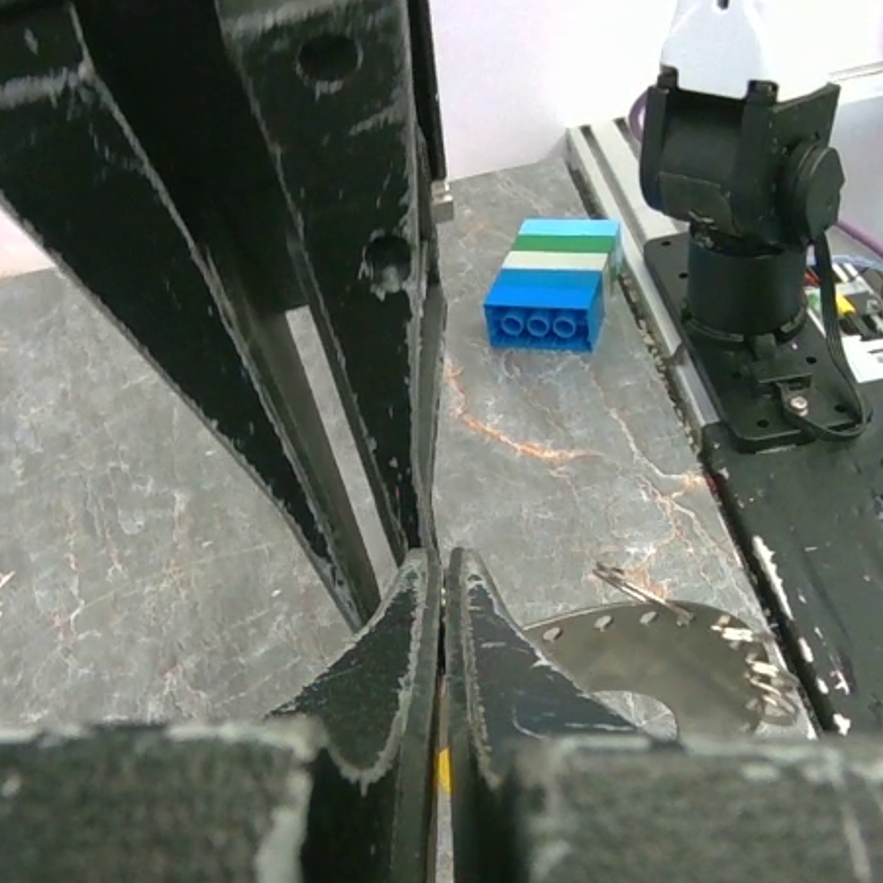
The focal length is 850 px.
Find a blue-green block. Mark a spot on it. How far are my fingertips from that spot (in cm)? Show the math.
Where the fingertips would meet: at (445, 568), depth ≈ 14.9 cm
Blue-green block: at (556, 281), depth ≈ 50.6 cm
Ahead = object depth - fingertip depth = 50.6 - 14.9 = 35.7 cm
Right of the fingertips ≈ 6.1 cm
Down from the fingertips ≈ -12.6 cm
Total distance = √(ahead² + right² + down²) = √(35.7² + 6.1² + (-12.6)²) = 38.3 cm
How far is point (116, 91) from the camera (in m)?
0.112
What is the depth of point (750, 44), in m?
0.354
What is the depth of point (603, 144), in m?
0.688
